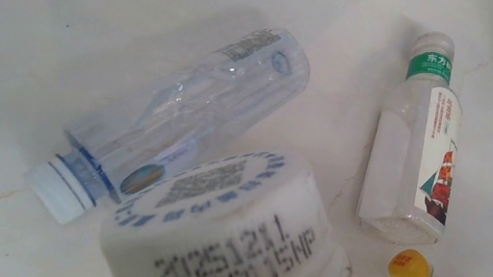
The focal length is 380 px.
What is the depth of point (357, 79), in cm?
35.4
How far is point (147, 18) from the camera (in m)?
0.261
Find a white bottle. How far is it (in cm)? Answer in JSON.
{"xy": [415, 168], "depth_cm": 28.3}
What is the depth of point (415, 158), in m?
0.289
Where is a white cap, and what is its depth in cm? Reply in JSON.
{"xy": [223, 253], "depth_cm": 5.6}
